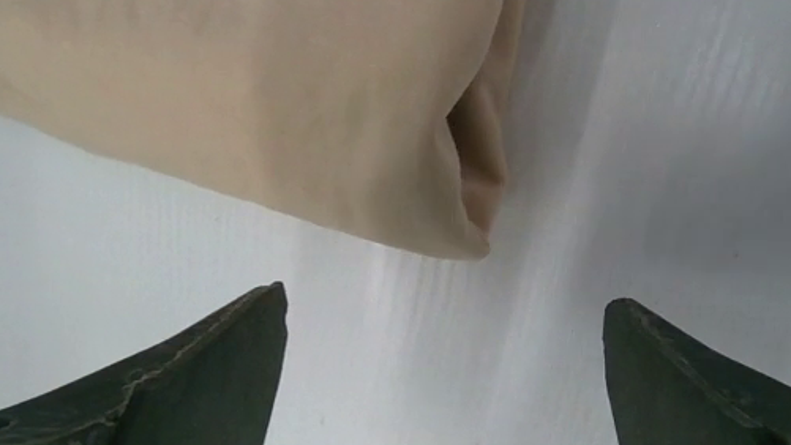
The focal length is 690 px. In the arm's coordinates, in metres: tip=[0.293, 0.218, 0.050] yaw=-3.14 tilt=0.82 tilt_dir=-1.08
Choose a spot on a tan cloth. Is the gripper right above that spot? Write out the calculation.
Tan cloth: pixel (236, 11)
Spot straight below the gripper: (500, 276)
Gap right in the image ≈ -0.056 m
Gap up in the image ≈ 0.065 m
Image right, in the arm's axes = (cos(yaw), sin(yaw)) = (cos(-3.14), sin(-3.14)) = (-1.000, -0.002)
Image up, in the arm's axes = (-sin(yaw), cos(yaw)) = (0.002, -1.000)
Move = gap right · image right + gap up · image up = -0.056 · (-1.000, -0.002) + 0.065 · (0.002, -1.000) = (0.056, -0.065) m
New position = tip + move = (0.293, 0.218) + (0.056, -0.065) = (0.349, 0.153) m
Length of the move = √(0.056² + (-0.065)²) = 0.086 m
Lined up (within 0.02 m)? 0.086 ≥ 0.02, so no
